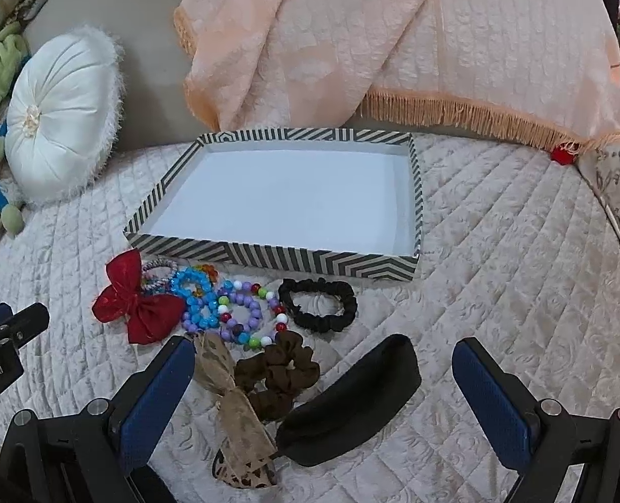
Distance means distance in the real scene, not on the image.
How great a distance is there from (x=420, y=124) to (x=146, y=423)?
1.635 ft

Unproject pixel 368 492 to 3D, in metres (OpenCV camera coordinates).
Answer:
(0.038, 0.165, 0.164)

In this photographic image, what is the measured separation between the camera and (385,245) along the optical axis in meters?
0.311

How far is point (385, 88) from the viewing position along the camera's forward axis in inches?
16.18

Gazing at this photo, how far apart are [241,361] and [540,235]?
348 millimetres

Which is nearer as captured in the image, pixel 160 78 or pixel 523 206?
pixel 523 206

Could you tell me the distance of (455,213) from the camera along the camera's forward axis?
33.4 centimetres

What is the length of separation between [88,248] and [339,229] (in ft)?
1.179

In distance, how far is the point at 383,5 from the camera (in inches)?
13.16

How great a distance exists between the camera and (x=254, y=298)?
0.954 feet

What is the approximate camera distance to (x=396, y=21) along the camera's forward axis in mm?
336

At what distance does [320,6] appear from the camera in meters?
0.367

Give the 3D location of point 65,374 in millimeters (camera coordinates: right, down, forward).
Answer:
(-264, 131, 240)

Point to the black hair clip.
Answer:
[350, 404]

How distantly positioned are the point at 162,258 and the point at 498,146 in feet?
1.732

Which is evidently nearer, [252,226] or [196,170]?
[252,226]

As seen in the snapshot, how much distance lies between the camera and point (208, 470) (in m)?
0.183

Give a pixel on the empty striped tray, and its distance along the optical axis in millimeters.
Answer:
(276, 259), 291 millimeters
